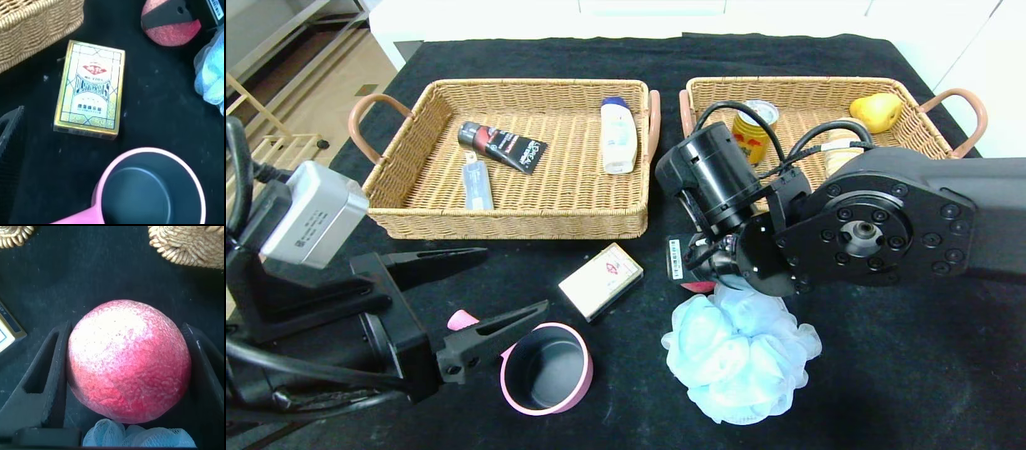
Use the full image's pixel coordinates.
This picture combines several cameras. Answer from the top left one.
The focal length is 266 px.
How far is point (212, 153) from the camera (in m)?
0.28
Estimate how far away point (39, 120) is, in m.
0.26
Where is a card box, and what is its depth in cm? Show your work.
Location: (89, 89)
Edge pixels: (60, 85), (122, 95)
Size in pixels = √((122 − 60)² + (95 − 85)²) = 63 px
Actual size ≈ 6.1 cm
Depth = focal length × actual size ÷ size in pixels = 266 × 6.1 ÷ 63 = 25.8 cm
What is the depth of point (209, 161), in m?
0.28
